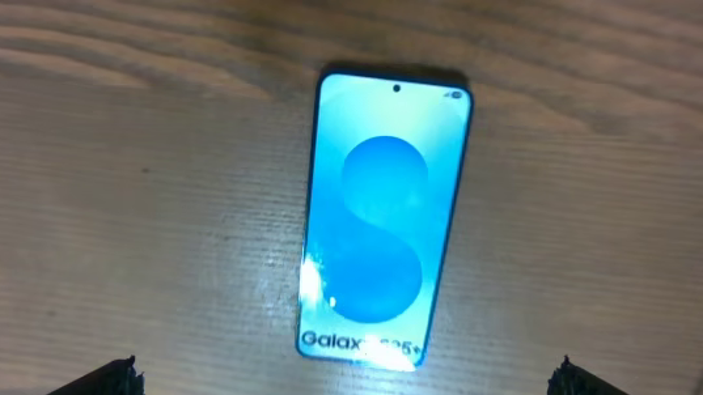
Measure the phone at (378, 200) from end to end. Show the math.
Physical size: about 15.6 cm
Endpoints: (354, 361), (398, 75)
Size in pixels = sqrt((398 - 354)^2 + (361 - 75)^2) = 289 px
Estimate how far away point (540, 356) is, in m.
0.255
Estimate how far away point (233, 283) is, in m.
0.240
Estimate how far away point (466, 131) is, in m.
0.206
